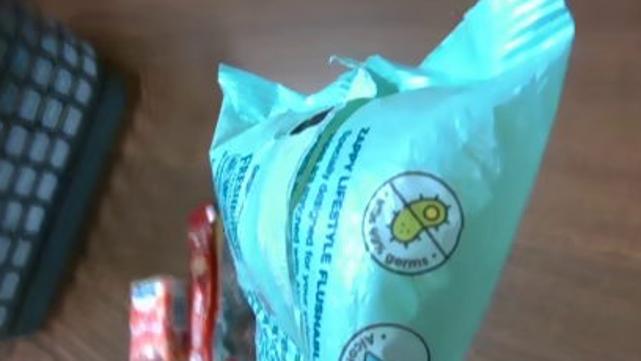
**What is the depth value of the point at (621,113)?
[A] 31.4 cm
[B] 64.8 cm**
A

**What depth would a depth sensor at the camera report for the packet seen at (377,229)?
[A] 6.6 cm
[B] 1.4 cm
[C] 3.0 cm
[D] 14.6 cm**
A

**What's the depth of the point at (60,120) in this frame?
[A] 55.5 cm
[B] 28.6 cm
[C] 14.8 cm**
A

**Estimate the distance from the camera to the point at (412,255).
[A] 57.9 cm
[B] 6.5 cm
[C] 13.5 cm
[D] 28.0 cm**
B

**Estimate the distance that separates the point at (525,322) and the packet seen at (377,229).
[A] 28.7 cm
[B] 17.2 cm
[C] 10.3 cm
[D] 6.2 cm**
A

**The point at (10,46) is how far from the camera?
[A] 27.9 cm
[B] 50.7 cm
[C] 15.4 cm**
B

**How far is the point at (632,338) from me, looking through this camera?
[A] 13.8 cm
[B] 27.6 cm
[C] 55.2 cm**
B

